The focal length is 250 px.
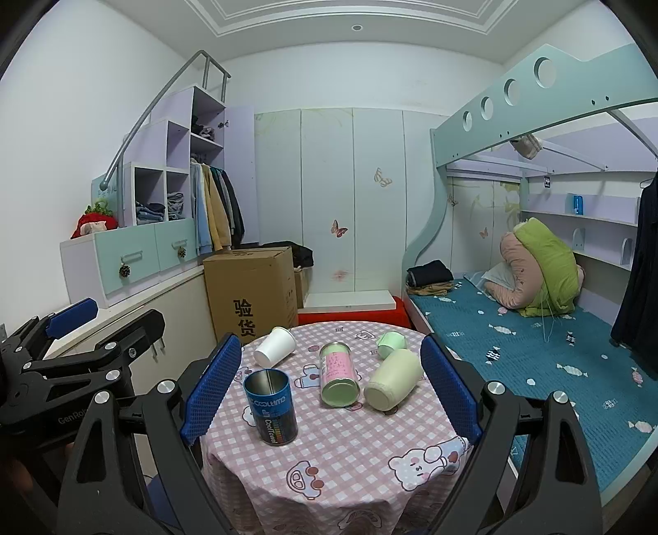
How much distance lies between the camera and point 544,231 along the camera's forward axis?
1.200 m

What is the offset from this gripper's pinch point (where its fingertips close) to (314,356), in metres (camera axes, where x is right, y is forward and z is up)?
(-0.035, 0.454, -0.177)

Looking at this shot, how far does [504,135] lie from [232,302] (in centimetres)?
157.6

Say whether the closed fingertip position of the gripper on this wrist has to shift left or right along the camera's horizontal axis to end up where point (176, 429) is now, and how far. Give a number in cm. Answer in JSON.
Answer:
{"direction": "left", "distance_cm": 4.7}

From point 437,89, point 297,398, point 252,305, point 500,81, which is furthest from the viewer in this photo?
point 437,89

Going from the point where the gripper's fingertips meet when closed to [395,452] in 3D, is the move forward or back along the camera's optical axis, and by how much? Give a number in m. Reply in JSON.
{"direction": "forward", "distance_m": 0.161}

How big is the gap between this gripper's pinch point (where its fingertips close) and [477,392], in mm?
79

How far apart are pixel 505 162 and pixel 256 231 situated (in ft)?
6.210

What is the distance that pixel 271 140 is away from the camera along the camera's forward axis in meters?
1.772

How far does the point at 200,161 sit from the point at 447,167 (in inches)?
75.29

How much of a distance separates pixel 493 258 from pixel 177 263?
2.342 metres

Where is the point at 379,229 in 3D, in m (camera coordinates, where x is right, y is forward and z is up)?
(0.390, 1.899, 0.286)

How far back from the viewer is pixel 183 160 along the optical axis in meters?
1.260

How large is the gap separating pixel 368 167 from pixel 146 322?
189.8 cm

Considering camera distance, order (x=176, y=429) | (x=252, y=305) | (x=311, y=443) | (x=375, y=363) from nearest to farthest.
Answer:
1. (x=176, y=429)
2. (x=311, y=443)
3. (x=375, y=363)
4. (x=252, y=305)

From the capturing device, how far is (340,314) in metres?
1.639

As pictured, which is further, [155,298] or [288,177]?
[288,177]

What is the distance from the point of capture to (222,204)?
1492mm

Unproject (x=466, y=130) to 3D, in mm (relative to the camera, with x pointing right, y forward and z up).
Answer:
(790, 1138, 780)

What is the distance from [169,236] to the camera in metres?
1.115

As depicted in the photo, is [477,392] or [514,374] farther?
[514,374]

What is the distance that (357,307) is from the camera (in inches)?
66.18

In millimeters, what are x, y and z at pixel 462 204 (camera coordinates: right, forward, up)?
(1073, 1800, 507)

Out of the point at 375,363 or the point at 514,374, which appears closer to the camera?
the point at 375,363

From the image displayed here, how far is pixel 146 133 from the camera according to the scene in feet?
3.267

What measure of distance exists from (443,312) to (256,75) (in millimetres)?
2312

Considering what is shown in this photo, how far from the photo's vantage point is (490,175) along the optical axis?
170.2 cm
